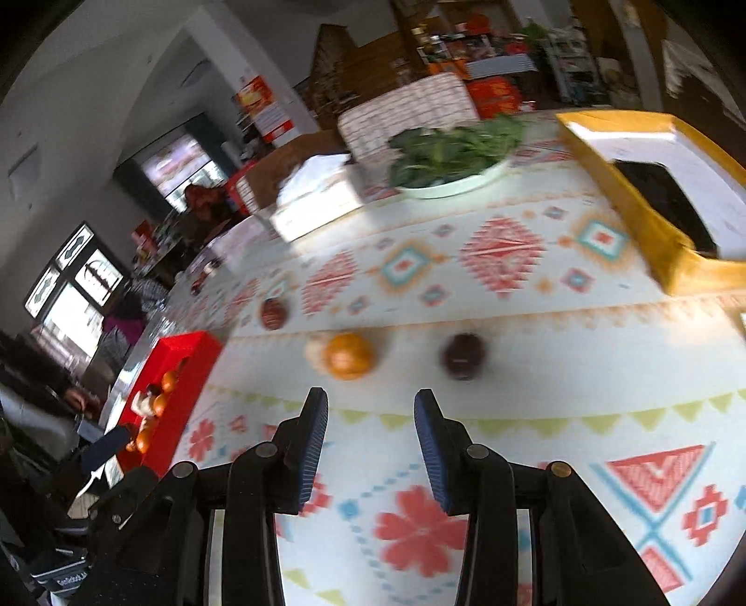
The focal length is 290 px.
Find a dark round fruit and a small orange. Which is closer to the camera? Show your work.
Dark round fruit: at (465, 354), depth ≈ 15.1 cm
Small orange: at (169, 379), depth ≈ 32.2 cm
Depths: 15.1 < 32.2
Closer to the camera: dark round fruit
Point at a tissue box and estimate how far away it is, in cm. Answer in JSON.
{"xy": [340, 196], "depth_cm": 38.5}
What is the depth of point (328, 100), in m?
2.80
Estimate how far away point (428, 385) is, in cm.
17.2
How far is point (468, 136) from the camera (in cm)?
26.3
